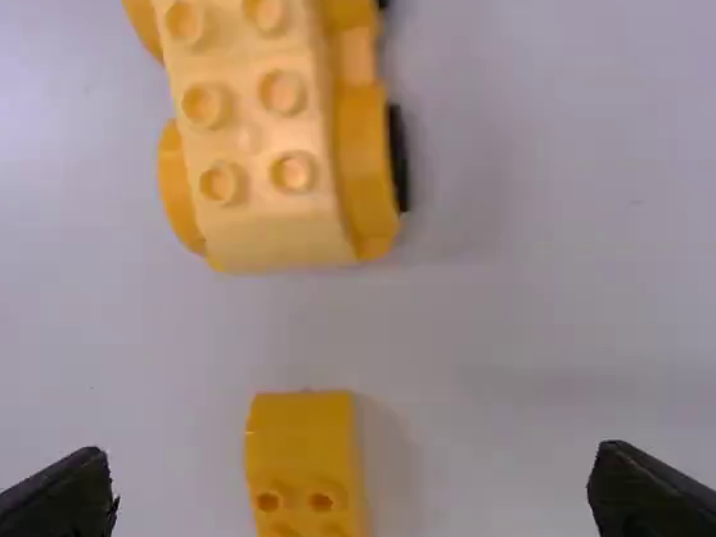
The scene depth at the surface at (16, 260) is seven inches.
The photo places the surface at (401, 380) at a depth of six inches.
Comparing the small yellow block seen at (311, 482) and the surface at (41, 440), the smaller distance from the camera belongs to the small yellow block seen at (311, 482).
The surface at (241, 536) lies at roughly seven inches from the camera.
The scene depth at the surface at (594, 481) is four inches.
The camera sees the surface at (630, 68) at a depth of five inches.
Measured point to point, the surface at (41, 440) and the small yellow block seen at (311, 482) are five inches apart.
